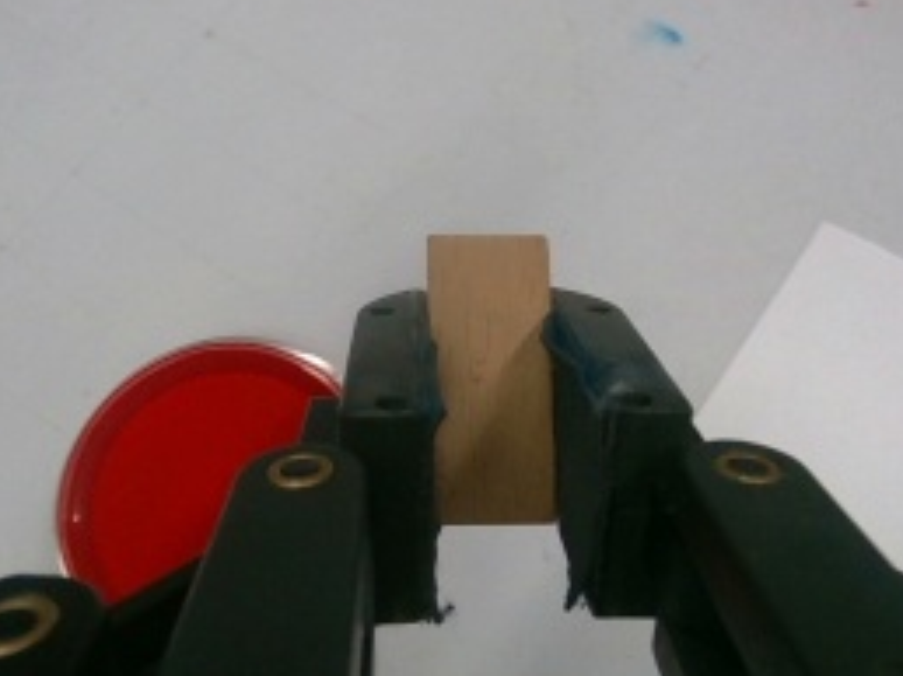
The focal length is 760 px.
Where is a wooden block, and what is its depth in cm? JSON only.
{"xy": [488, 271], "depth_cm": 10.4}
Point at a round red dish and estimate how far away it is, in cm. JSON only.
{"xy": [204, 411], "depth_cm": 18.3}
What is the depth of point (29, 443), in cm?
19.5
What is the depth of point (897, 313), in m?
0.195
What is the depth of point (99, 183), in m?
0.218
